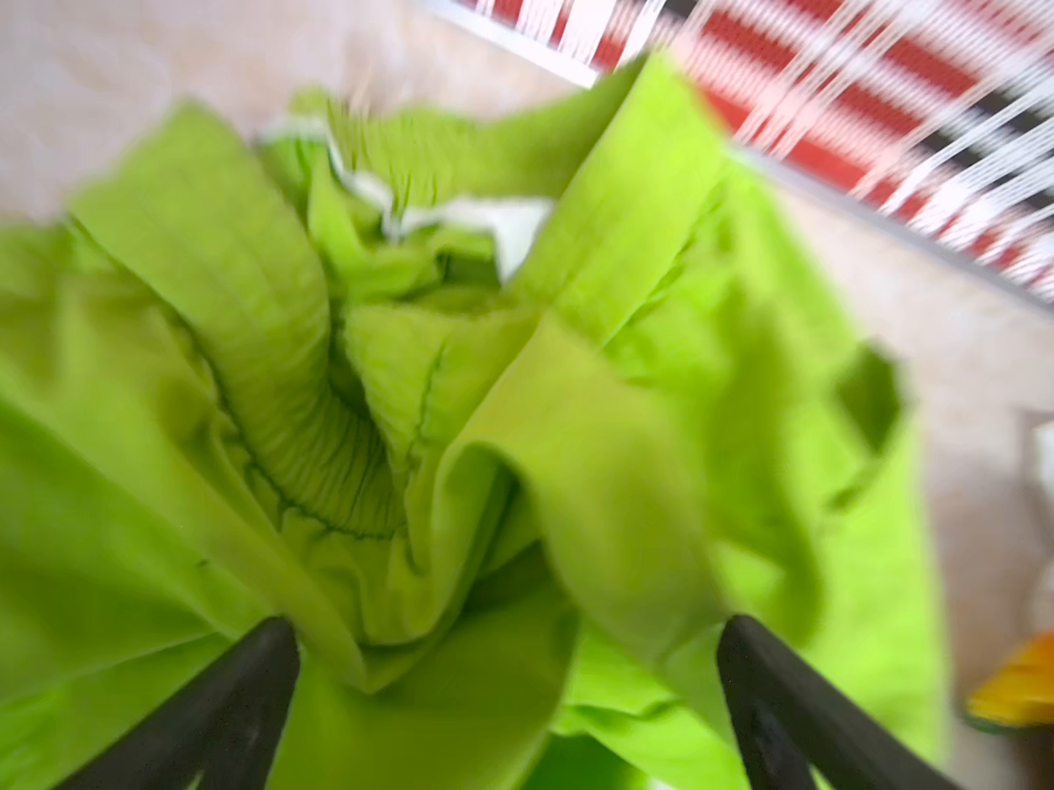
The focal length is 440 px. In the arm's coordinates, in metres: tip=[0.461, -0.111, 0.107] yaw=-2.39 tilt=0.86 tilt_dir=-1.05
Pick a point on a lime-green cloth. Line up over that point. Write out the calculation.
Lime-green cloth: at (215, 409)
Going straight down, the gripper lands at: (442, 612)
Offset right in the image ≈ -0.071 m
Offset up in the image ≈ 0.051 m
Image right, in the arm's axes = (cos(yaw), sin(yaw)) = (cos(-2.39), sin(-2.39)) = (-0.731, -0.683)
Image up, in the arm's axes = (-sin(yaw), cos(yaw)) = (0.683, -0.731)
Move = offset right × image right + offset up × image up = -0.071 × (-0.731, -0.683) + 0.051 × (0.683, -0.731) = (0.087, 0.011) m
Target = tip + move = (0.461, -0.111) + (0.087, 0.011) = (0.548, -0.100) m
Length of the move = √(0.087² + 0.011²) = 0.088 m
Lined up before the move (within 0.02 m)? 0.088 ≥ 0.02, so no
